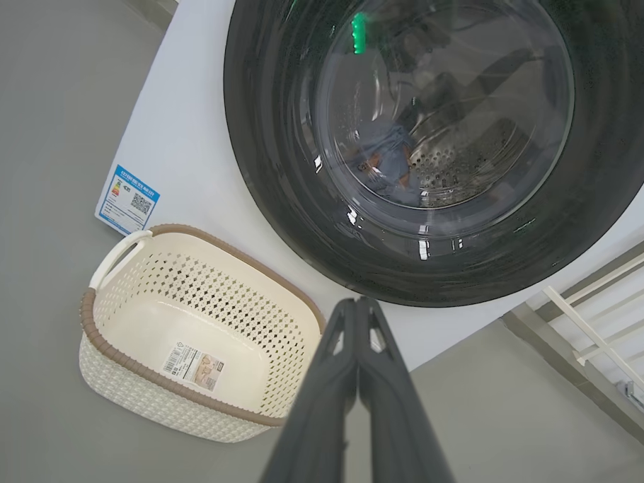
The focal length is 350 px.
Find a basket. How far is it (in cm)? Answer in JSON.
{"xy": [202, 326], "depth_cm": 53.9}
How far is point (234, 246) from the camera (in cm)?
50.7
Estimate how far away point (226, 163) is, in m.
0.436
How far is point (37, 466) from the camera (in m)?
0.319
